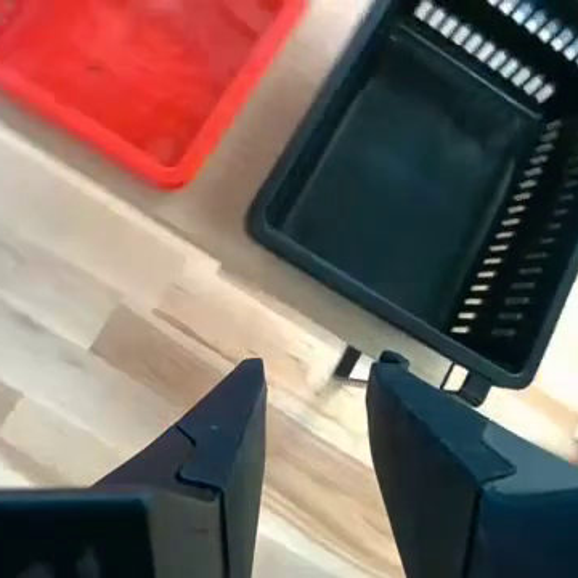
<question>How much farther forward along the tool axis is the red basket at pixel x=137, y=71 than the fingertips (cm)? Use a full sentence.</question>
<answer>Along where the gripper points, the separation between its tips and the red basket at pixel x=137, y=71 is 31.3 centimeters.</answer>
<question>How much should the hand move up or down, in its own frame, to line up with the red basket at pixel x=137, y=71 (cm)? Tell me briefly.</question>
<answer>It's 7.3 centimeters up.</answer>
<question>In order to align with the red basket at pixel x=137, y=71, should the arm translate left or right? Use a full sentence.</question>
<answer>Measured against the claw, the red basket at pixel x=137, y=71 lies left.</answer>
